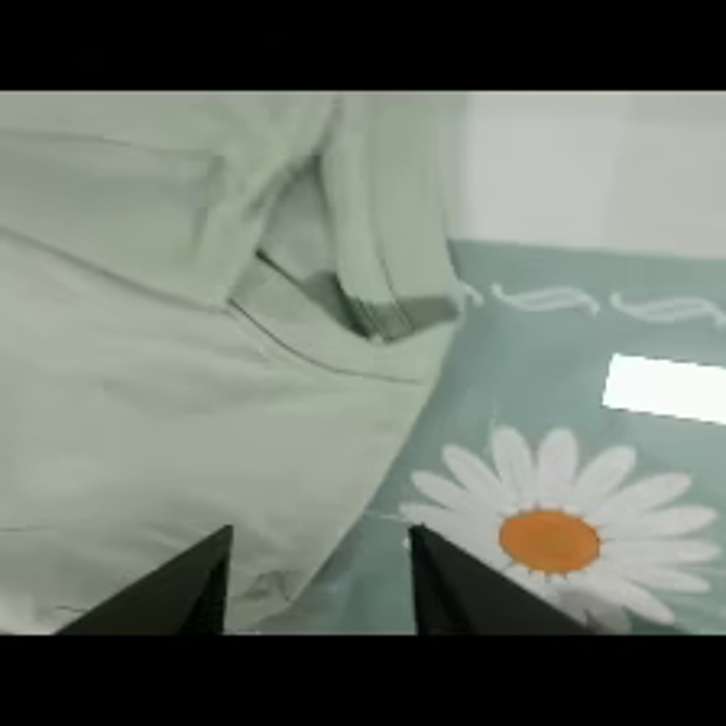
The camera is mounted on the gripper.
sensor-to-spot at pixel column 416, row 251 distance (cm): 26.5
nearer of the spot at pixel column 63, row 481 and the spot at pixel column 215, row 409: spot at pixel column 215, row 409
distance from the spot at pixel column 215, row 409 to the spot at pixel column 364, row 260 (cm): 11.1
3D dist the spot at pixel column 63, row 481 to the spot at pixel column 192, row 426 (cm): 10.2
estimated depth of the spot at pixel column 192, row 426 (cm): 35.6
nearer to lens (the spot at pixel column 53, row 286 / the spot at pixel column 364, row 260): spot at pixel column 364, row 260
the spot at pixel column 102, row 328 depth value (cm): 32.9
d(the spot at pixel column 416, row 251, the spot at pixel column 102, row 328) (cm): 14.7
